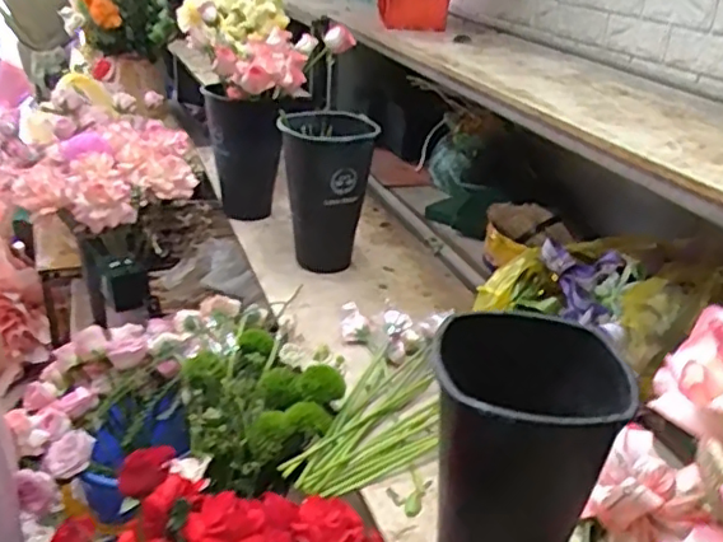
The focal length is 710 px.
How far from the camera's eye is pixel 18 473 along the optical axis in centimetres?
103.9

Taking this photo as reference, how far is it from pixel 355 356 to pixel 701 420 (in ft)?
2.81

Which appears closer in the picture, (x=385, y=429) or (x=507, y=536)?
(x=507, y=536)

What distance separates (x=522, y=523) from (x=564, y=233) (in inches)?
33.76

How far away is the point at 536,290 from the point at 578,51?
808 mm

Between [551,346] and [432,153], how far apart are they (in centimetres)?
126.4

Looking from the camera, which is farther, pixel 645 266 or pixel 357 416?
pixel 645 266

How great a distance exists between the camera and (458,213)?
1652 millimetres

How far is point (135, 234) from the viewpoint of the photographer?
1.71 metres

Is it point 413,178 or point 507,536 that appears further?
point 413,178

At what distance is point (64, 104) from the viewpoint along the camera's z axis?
1941mm

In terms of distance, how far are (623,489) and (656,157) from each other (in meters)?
0.45

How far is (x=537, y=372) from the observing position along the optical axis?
2.310 feet

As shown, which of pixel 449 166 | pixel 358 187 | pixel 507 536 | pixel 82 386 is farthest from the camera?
pixel 449 166

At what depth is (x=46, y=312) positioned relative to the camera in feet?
7.98

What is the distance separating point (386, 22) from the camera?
1.92 meters

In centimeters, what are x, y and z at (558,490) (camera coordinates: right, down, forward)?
(18.3, 20.5, 66.2)

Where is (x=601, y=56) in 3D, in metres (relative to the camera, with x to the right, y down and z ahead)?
(0.571, -0.510, 1.689)

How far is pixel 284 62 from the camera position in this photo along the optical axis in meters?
1.55

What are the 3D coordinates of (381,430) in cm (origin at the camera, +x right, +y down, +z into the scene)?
(2.8, 22.9, 102.0)

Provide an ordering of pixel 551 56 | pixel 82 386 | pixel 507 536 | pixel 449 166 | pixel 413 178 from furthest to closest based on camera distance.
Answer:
1. pixel 413 178
2. pixel 449 166
3. pixel 551 56
4. pixel 82 386
5. pixel 507 536

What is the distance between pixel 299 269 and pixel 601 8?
3.137 ft

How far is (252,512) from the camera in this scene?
2.517 feet
